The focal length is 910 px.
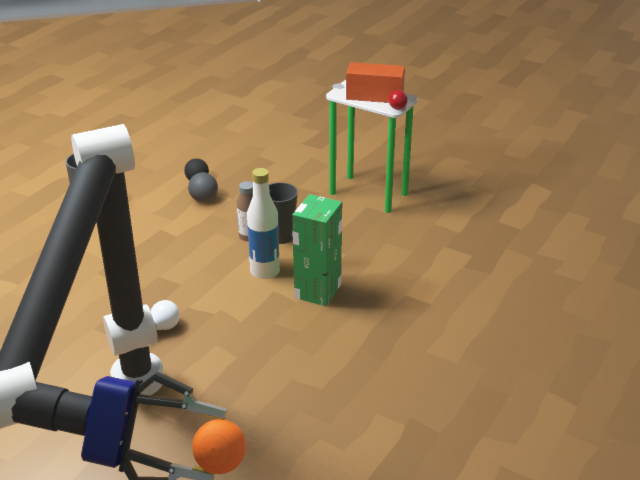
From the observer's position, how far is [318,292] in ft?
5.687

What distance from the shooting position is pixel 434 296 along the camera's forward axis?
177.1 cm

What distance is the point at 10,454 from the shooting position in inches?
56.97

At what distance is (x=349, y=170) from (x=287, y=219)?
0.983 feet

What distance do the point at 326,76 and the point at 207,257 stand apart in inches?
35.63

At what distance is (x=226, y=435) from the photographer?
3.357 feet

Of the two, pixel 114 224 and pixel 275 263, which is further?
pixel 275 263

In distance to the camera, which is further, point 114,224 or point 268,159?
point 268,159

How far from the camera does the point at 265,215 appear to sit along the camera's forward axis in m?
1.737

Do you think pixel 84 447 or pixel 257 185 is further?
pixel 257 185

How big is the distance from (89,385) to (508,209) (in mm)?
988

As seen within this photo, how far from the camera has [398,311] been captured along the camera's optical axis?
1734 millimetres

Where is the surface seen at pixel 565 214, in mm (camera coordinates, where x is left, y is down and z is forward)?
(-542, -56, 2005)

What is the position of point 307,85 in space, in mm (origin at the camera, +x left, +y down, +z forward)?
(35, -432, 2541)

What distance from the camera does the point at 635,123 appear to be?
235.1 centimetres

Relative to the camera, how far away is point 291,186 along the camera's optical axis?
1.894 metres

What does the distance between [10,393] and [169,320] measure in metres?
0.618
